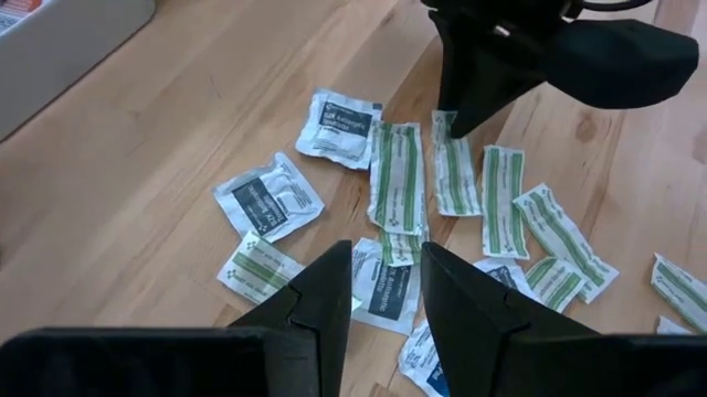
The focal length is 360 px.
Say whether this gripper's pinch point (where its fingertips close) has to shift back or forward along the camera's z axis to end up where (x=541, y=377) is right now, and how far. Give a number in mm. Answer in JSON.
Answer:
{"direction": "back", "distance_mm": 60}

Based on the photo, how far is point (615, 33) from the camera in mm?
156

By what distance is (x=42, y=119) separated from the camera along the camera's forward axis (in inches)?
8.75

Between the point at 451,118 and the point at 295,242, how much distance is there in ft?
0.496

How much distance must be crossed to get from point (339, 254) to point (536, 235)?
0.706 ft

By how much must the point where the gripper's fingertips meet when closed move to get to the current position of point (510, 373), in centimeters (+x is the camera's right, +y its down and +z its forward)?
(1.5, 0.9, -5.2)

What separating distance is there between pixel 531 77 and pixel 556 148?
4.05 inches

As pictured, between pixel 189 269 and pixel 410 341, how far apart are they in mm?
141

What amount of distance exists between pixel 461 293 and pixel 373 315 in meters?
0.156

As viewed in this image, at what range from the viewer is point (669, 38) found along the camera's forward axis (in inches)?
6.52

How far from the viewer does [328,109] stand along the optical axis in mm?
260

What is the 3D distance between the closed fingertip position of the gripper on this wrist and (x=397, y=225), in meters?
0.132

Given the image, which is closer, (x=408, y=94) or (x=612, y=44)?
(x=612, y=44)

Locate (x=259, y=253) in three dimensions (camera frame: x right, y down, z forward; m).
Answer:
(-0.059, 0.031, 0.218)

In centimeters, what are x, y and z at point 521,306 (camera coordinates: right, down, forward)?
(3.1, 2.0, 6.7)

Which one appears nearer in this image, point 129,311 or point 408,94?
point 129,311

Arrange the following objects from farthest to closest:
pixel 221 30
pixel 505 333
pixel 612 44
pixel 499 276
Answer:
pixel 221 30, pixel 499 276, pixel 612 44, pixel 505 333

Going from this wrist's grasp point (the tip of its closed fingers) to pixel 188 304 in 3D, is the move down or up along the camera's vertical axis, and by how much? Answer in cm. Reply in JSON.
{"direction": "down", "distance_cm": 4.1}

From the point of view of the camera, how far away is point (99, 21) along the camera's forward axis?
22.1 centimetres

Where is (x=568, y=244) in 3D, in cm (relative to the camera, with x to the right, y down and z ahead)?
(15.7, 3.2, 26.3)

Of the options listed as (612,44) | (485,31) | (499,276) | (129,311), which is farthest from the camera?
(499,276)

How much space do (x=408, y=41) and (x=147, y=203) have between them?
0.232m

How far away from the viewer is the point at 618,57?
0.491 ft

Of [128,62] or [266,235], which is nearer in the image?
[266,235]

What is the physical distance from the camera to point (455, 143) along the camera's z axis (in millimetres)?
272

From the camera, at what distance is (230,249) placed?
0.219 meters

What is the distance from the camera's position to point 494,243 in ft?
0.826
